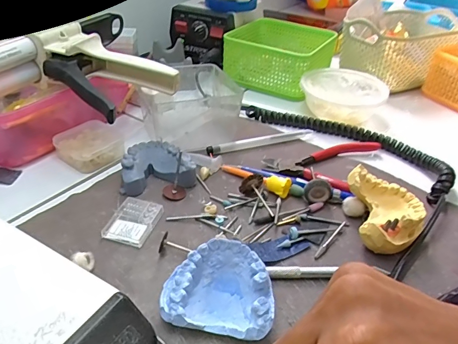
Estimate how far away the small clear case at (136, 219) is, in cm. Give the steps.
Opposite edges: (101, 237), (162, 206)
Actual size ≈ 5.6 cm
Size in pixels = √((162 − 101)² + (237 − 206)²) = 68 px
Focal length ≈ 390 px
Distance from the camera = focal length × actual size ÷ size in pixels = 390 × 5.6 ÷ 68 = 32.1 cm
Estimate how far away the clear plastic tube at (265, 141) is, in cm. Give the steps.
Opposite edges: (206, 152), (312, 131)
Actual size ≈ 11.9 cm
Size in pixels = √((312 − 206)² + (152 − 131)²) = 108 px
Distance from the camera = focal length × actual size ÷ size in pixels = 390 × 11.9 ÷ 108 = 43.0 cm
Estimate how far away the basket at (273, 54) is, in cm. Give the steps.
Opposite edges: (222, 38), (332, 59)
Actual size ≈ 16.4 cm
Size in pixels = √((332 − 222)² + (59 − 38)²) = 112 px
Distance from the camera = focal length × actual size ÷ size in pixels = 390 × 16.4 ÷ 112 = 57.1 cm
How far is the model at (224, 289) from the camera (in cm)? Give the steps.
Opposite edges: (159, 301), (274, 301)
Actual size ≈ 7.5 cm
Size in pixels = 274 − 159 = 115 px
Distance from the camera = focal length × actual size ÷ size in pixels = 390 × 7.5 ÷ 115 = 25.4 cm
